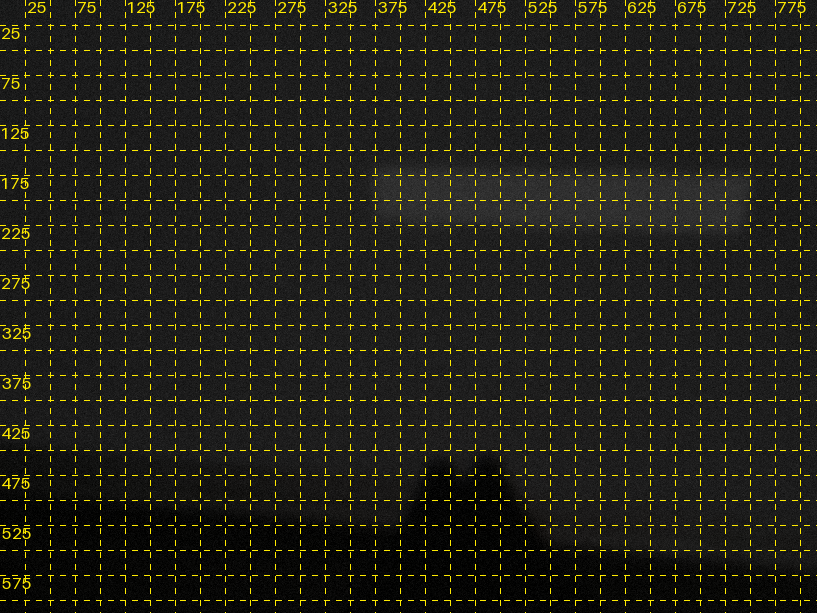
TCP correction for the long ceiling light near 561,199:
right by 45mm, up by 11mm
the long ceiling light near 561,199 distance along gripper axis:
210mm
